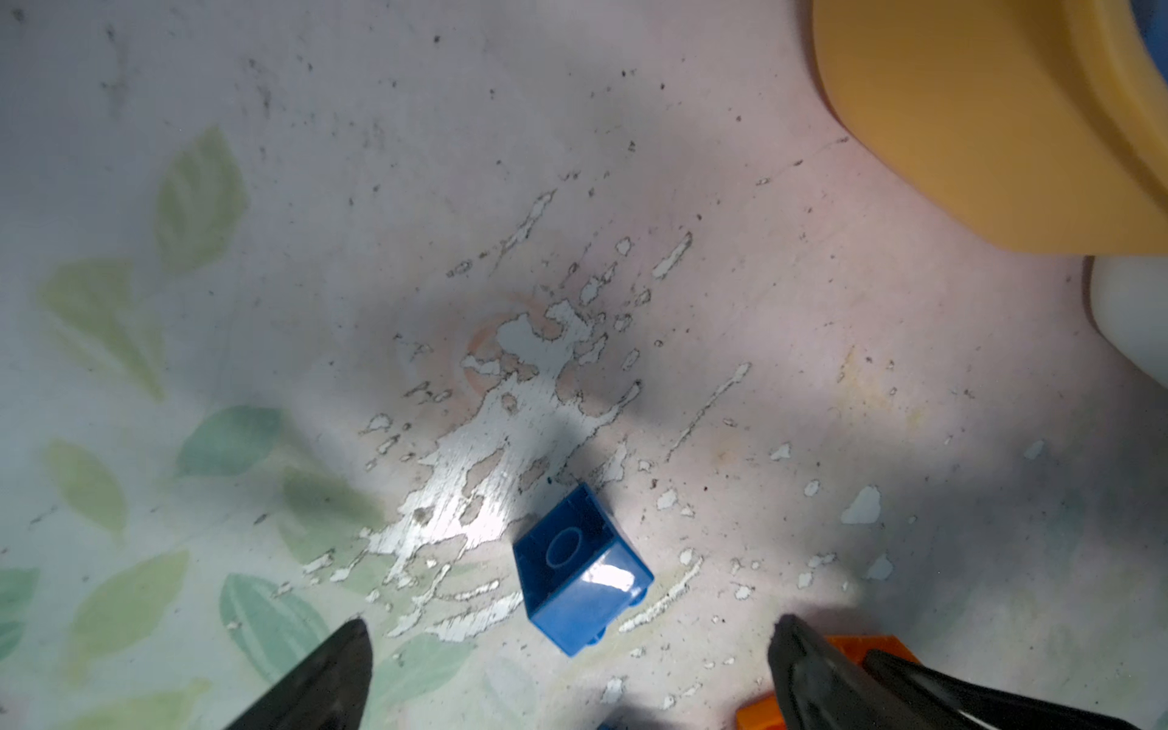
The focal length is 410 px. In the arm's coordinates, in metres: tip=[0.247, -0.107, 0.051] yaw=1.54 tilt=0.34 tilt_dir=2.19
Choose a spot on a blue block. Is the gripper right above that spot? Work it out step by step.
Blue block: at (586, 576)
Spot straight below the gripper: (545, 576)
Error right in the picture ≈ 0.009 m
Error up in the picture ≈ 0.003 m
Picture right, in the arm's axes = (cos(yaw), sin(yaw)) = (cos(1.54), sin(1.54)) = (0.031, 1.000)
Picture up, in the arm's axes = (-sin(yaw), cos(yaw)) = (-1.000, 0.031)
Move = error right × picture right + error up × picture up = 0.009 × (0.031, 1.000) + 0.003 × (-1.000, 0.031) = (-0.003, 0.009) m
Goal = tip + move = (0.247, -0.107) + (-0.003, 0.009) = (0.244, -0.098) m
Length of the move = √((-0.003)² + 0.009²) = 0.009 m
Lined up (within 0.02 m)? 0.009 < 0.02, so yes
